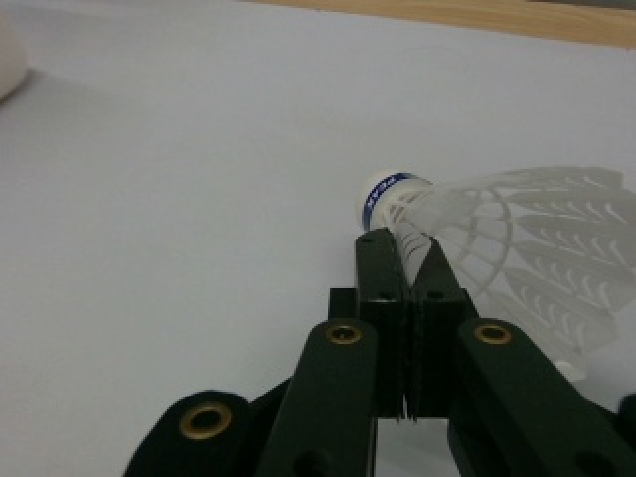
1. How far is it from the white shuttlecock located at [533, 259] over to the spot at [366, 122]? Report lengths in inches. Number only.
5.0
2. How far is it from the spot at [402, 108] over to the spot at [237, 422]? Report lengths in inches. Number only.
7.7
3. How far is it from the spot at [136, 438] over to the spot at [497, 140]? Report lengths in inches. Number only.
7.3
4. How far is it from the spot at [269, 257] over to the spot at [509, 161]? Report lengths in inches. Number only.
4.5
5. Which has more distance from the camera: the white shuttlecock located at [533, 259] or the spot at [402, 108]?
spot at [402, 108]
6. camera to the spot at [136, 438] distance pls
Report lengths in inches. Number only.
5.5
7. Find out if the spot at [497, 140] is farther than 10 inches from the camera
No.
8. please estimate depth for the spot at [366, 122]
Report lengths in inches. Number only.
8.7
